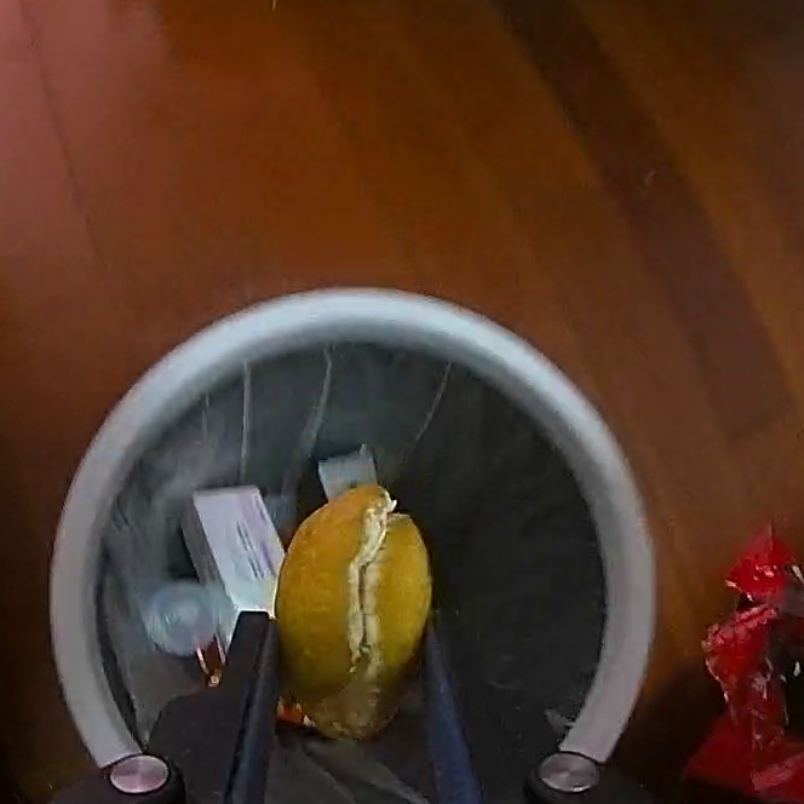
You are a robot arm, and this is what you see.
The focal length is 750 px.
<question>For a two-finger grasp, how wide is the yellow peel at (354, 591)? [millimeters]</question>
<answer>24mm</answer>
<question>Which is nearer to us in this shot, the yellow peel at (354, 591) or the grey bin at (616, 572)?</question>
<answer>The yellow peel</answer>
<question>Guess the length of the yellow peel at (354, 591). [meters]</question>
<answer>0.042m</answer>
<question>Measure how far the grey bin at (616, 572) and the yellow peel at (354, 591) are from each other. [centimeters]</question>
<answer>24.2cm</answer>
